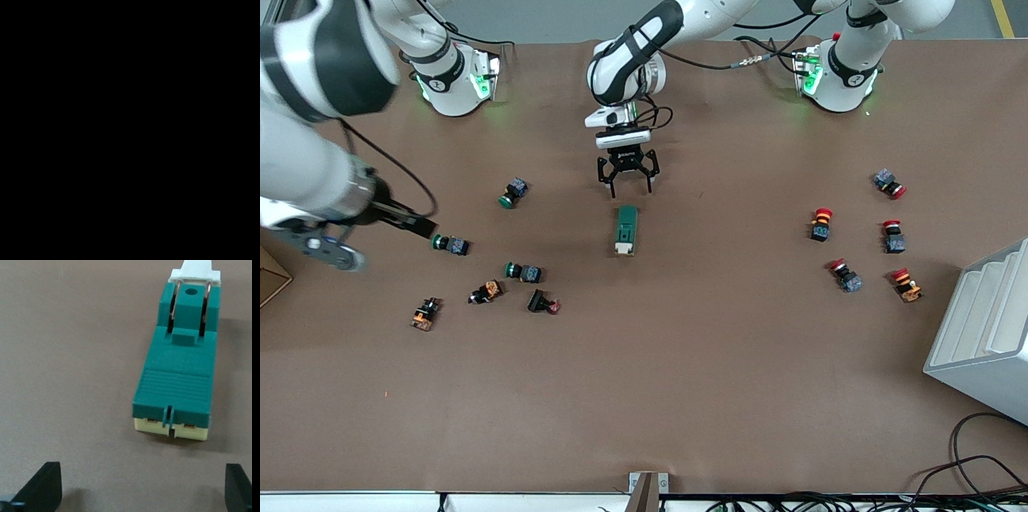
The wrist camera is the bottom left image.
gap fingertips the switch @ (177, 372)	6.5cm.
